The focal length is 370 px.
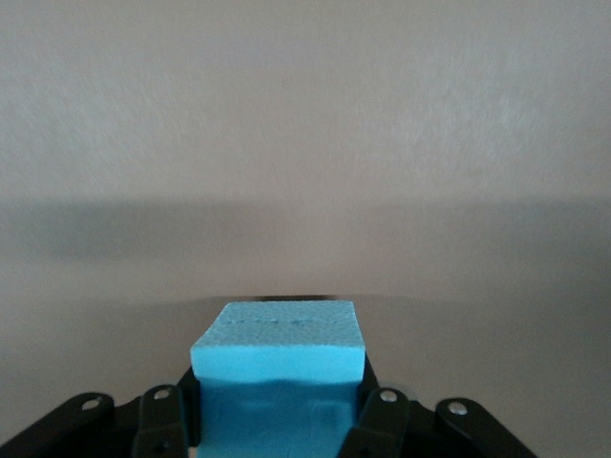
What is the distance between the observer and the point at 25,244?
187 millimetres

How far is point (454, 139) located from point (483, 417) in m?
0.127

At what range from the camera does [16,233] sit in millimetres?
186

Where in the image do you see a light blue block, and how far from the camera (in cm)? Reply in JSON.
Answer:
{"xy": [279, 367], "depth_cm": 12.2}

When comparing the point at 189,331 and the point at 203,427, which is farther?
the point at 189,331

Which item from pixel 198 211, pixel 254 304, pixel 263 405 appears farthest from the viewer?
pixel 198 211

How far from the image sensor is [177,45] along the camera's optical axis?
0.173 meters

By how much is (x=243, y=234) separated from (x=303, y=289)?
0.042 meters

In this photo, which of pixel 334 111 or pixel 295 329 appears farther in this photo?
pixel 334 111

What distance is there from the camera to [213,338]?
0.419 feet

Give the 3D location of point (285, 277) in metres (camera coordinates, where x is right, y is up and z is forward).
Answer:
(-0.012, -0.023, 0.192)

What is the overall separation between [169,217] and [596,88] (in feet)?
0.717

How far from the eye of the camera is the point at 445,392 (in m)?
0.203

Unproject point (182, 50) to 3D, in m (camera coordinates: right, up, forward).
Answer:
(-0.059, 0.086, 0.173)

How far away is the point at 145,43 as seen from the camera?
173 millimetres

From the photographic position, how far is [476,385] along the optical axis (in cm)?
20.3

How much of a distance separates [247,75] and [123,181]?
0.080 meters

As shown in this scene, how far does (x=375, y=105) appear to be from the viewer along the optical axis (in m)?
0.178
